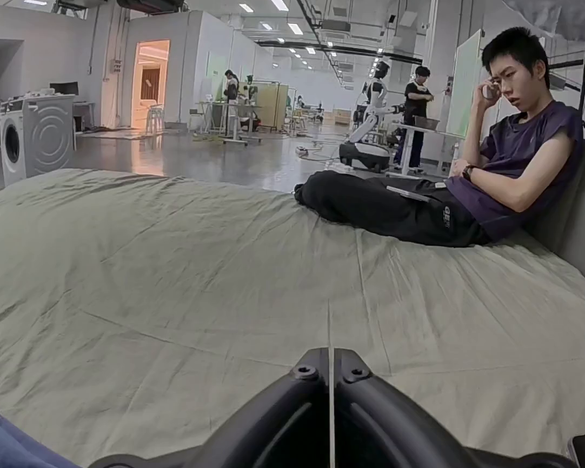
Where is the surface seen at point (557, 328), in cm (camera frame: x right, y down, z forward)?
(45.6, 17.6, 38.5)

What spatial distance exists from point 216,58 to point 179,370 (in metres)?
7.745

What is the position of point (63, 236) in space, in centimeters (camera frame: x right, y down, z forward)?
(-52.2, 1.2, 58.0)

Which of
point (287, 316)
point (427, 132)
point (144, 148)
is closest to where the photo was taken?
point (287, 316)

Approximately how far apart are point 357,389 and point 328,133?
6.872 meters

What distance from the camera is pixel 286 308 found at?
0.453m

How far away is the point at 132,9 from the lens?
5.289 metres

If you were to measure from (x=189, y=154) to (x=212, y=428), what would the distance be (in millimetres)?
4726

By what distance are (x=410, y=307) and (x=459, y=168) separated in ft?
1.921

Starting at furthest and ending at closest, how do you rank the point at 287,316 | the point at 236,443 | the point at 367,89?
1. the point at 367,89
2. the point at 287,316
3. the point at 236,443

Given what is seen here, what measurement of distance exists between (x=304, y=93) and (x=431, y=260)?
268.25 inches

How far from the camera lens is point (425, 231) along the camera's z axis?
0.723 metres

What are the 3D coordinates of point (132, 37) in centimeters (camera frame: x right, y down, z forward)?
(-413.6, -472.7, 597.8)

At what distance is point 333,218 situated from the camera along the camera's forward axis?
795 mm

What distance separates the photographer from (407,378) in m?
0.328

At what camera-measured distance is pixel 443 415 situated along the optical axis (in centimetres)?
27.3

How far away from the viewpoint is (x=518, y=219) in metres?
0.685

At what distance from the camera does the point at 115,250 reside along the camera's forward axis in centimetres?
55.8

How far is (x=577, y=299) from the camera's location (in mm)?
453

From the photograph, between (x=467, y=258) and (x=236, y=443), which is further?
(x=467, y=258)

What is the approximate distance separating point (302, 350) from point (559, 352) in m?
0.403

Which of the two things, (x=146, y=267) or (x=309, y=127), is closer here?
(x=146, y=267)

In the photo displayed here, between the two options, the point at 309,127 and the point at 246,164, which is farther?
the point at 309,127
